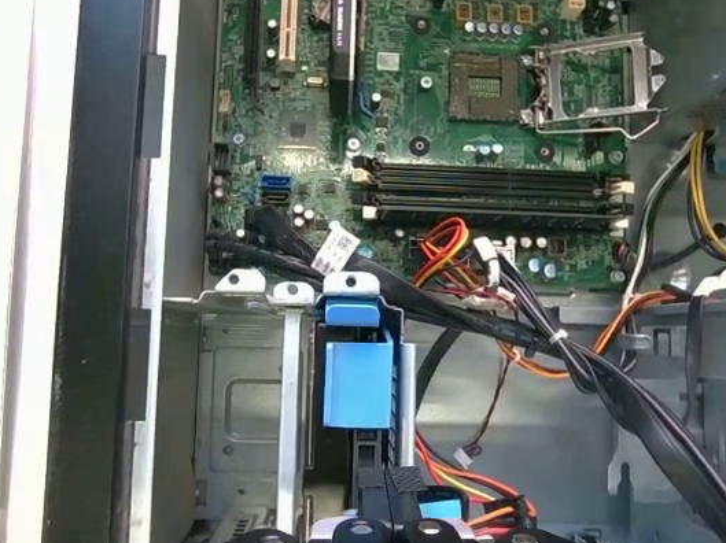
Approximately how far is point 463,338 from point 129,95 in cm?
23.4

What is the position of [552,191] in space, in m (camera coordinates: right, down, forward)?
(0.108, -0.046, 0.313)

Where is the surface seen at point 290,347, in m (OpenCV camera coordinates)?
(-0.023, 0.024, 0.170)

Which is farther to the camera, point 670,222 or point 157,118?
point 670,222

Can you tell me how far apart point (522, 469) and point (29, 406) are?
0.962 feet

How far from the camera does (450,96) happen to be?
1.067ft

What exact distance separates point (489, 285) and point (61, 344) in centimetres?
18.1

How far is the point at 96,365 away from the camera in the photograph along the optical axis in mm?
147

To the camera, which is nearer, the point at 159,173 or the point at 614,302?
the point at 159,173

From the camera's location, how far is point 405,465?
0.173 meters

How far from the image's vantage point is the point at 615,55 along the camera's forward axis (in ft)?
1.091

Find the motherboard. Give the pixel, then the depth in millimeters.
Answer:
(464, 128), 325 millimeters

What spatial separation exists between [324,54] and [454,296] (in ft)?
0.548

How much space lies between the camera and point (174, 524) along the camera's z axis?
250 mm

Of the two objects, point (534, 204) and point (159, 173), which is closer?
point (159, 173)

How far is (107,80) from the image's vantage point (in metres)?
0.155

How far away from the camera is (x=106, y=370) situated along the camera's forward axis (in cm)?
14.7

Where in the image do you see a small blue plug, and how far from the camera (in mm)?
(443, 505), 165 mm

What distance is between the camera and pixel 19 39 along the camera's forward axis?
33.0 centimetres
